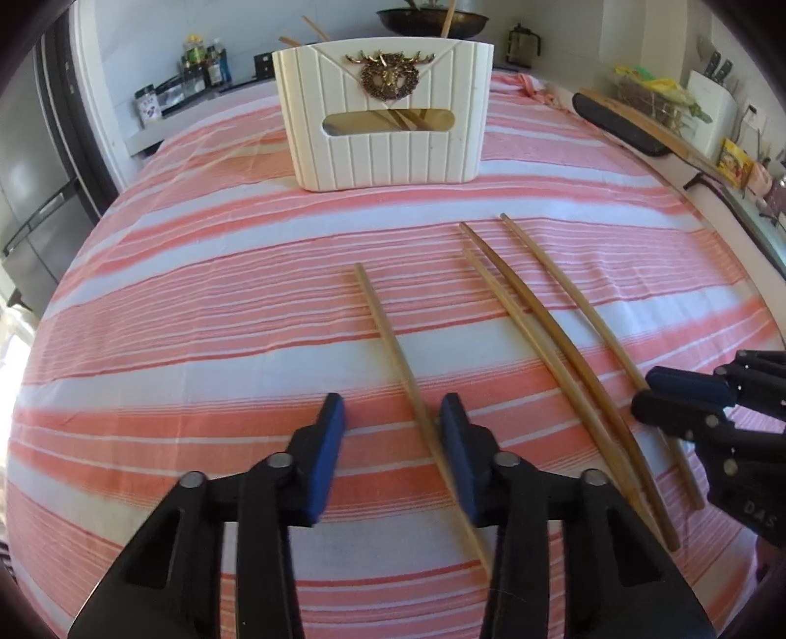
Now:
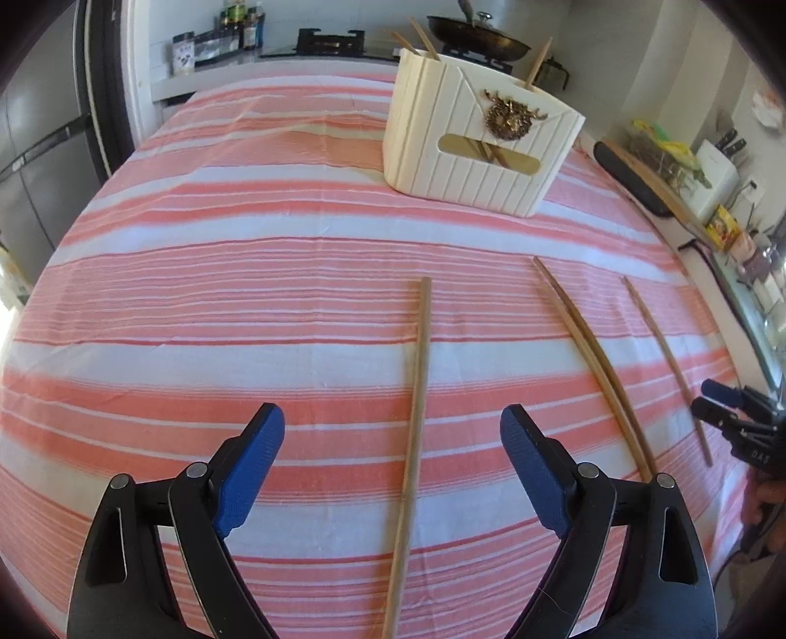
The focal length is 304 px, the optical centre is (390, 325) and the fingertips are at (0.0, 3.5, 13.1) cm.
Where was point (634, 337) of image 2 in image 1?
[624, 301]
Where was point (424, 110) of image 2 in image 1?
[295, 100]
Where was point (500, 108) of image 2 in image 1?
[372, 67]
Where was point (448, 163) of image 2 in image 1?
[342, 146]
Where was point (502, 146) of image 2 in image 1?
[395, 108]
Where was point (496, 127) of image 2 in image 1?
[377, 89]
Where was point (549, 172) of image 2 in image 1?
[470, 121]
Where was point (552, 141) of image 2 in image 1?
[455, 84]
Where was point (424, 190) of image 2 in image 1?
[332, 182]
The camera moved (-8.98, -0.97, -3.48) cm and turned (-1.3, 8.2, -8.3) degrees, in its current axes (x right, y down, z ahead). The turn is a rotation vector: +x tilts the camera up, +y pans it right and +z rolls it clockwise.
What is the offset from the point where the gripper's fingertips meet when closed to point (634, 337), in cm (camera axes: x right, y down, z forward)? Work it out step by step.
In image 1: (624, 301)
Lens distortion: too large to triangulate
Depth by eye ≈ 20.9 cm
Right of the camera ≈ 22.0 cm
Down from the camera ≈ 1.1 cm
Offset = (right, down, depth) - fingertips = (22.0, 1.1, 20.9) - (0.0, 3.5, 13.1) = (22.0, -2.4, 7.8) cm
If I closed now, would that point be between the fingertips? no
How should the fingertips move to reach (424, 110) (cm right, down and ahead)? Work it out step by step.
In image 1: (295, 100)
Lens distortion: too large to triangulate
Depth by eye ≈ 18.5 cm
Right of the camera ≈ 2.5 cm
Down from the camera ≈ -16.0 cm
Offset = (right, down, depth) - fingertips = (2.5, -16.0, 18.5) - (0.0, 3.5, 13.1) = (2.5, -19.5, 5.4) cm
If I closed now, would that point be between the fingertips? no
